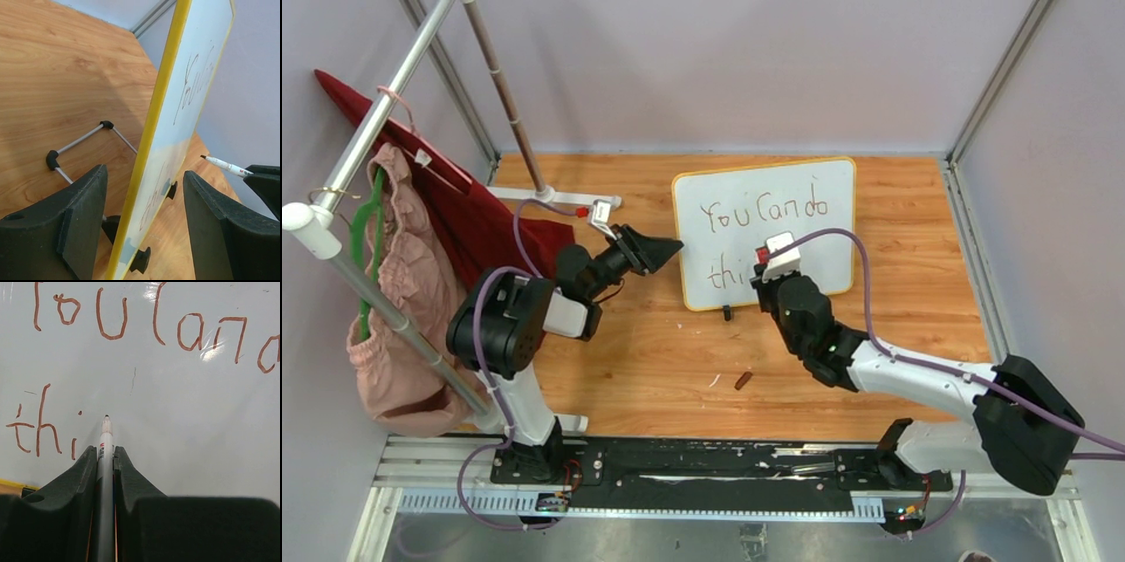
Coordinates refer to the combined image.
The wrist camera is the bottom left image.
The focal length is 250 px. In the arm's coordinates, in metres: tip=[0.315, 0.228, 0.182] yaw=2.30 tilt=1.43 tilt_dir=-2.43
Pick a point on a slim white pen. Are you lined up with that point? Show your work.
Slim white pen: at (106, 442)
Going straight down, the gripper lands at: (107, 453)
Gap right in the picture ≈ -0.001 m
Gap up in the picture ≈ 0.006 m
Picture right, in the arm's axes = (cos(yaw), sin(yaw)) = (cos(2.30), sin(2.30)) = (-0.666, 0.746)
Picture up, in the arm's axes = (-sin(yaw), cos(yaw)) = (-0.746, -0.666)
Move = gap right * picture right + gap up * picture up = -0.001 * (-0.666, 0.746) + 0.006 * (-0.746, -0.666) = (-0.004, -0.005) m
New position = tip + move = (0.315, 0.228) + (-0.004, -0.005) = (0.311, 0.223) m
Length of the move = sqrt((-0.004)^2 + (-0.005)^2) = 0.006 m
Lined up (within 0.02 m)? 0.006 < 0.02, so yes
